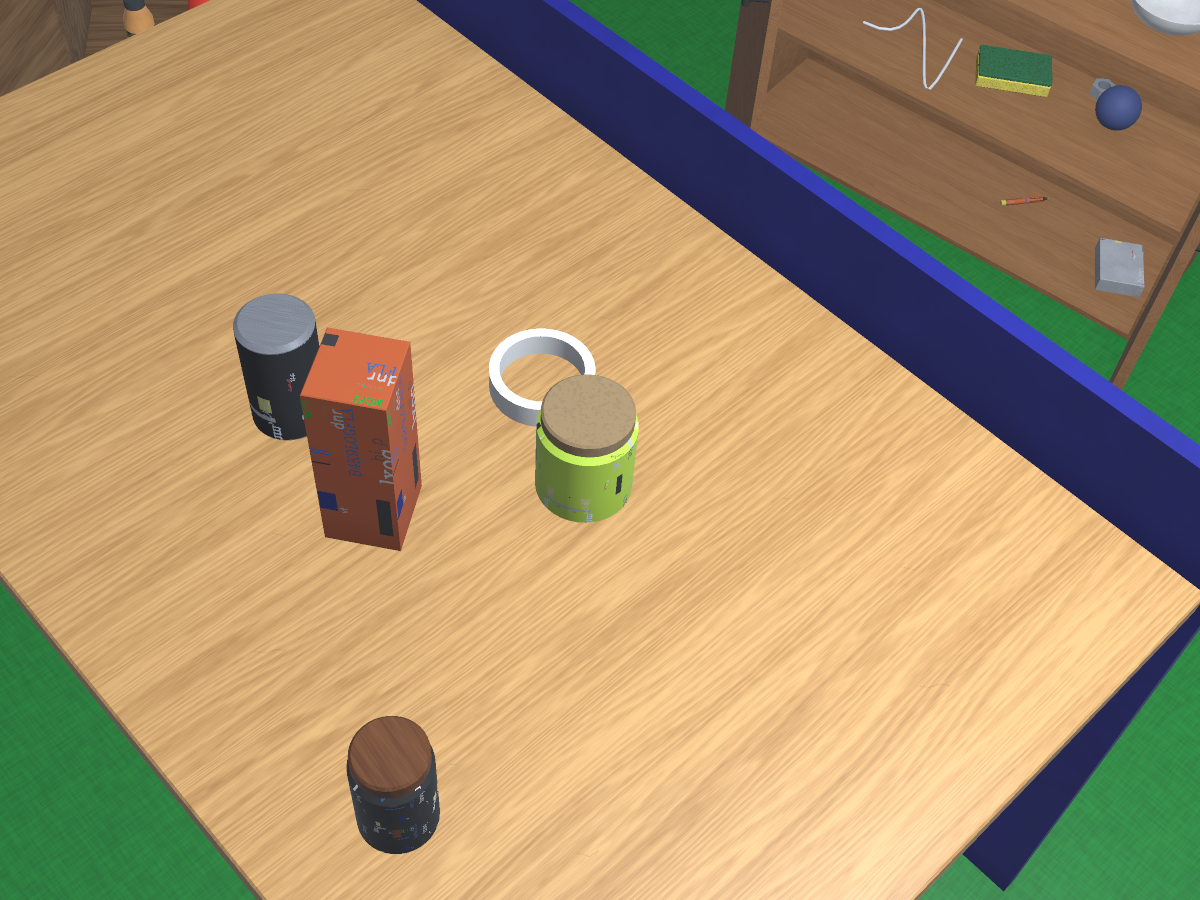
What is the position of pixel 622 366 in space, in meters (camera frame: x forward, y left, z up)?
(1.345, -0.021, 0.076)

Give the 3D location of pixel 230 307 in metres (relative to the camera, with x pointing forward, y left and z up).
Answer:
(1.364, 0.342, 0.132)

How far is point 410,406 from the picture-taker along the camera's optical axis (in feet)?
3.763

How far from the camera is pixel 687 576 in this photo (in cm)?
121.2

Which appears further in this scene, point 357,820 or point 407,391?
point 407,391

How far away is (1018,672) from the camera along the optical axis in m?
1.173

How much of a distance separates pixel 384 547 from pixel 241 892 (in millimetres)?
694

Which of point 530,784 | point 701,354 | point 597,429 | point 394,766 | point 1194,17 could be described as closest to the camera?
point 394,766

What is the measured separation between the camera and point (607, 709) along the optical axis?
1.135 m

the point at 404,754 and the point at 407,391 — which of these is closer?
the point at 404,754

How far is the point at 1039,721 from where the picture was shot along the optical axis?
1147 millimetres

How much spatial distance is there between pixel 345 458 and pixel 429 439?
16.9cm

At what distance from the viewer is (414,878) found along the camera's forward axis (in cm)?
104.7

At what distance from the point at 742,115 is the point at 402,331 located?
39.79 inches

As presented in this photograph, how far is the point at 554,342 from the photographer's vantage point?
1.335 metres

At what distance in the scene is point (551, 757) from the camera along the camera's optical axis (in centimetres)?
110.8

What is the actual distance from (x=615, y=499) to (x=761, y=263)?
34.0 centimetres
